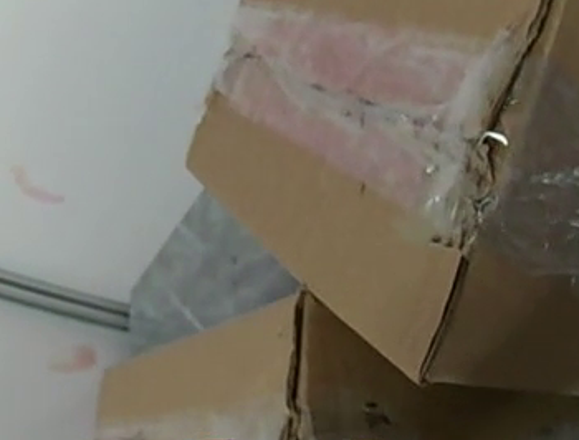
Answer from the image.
What distance is point (497, 235) from the camera at? (Unit: inches) No need to be exact. Reply in plain English. Answer: From the lens, point (497, 235) is about 7 inches away.
What distance is point (346, 169) from the camera at? (Unit: inches) No need to be exact. Reply in plain English. Answer: From the lens, point (346, 169) is about 9 inches away.
What distance is point (526, 217) from the camera at? (Unit: inches) No need to be exact. Reply in plain English. Answer: From the lens, point (526, 217) is about 7 inches away.
What distance is point (38, 434) from the camera at? (Unit: inches) No need to be exact. Reply in plain English. Answer: From the lens, point (38, 434) is about 32 inches away.
What distance is point (15, 209) from the camera at? (Unit: inches) No need to be exact. Reply in plain English. Answer: From the lens, point (15, 209) is about 32 inches away.
What distance is point (378, 382) from the camera at? (Unit: inches) No need to be exact. Reply in plain English. Answer: From the lens, point (378, 382) is about 9 inches away.
